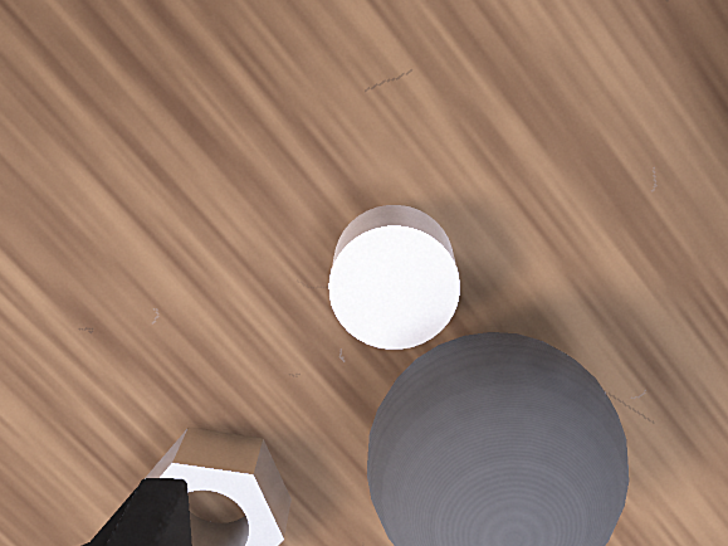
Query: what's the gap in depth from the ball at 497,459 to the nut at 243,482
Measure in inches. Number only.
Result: 2.0
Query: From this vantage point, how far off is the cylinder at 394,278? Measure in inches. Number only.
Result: 8.7
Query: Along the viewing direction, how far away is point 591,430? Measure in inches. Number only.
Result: 7.8
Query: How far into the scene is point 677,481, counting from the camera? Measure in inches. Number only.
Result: 10.3
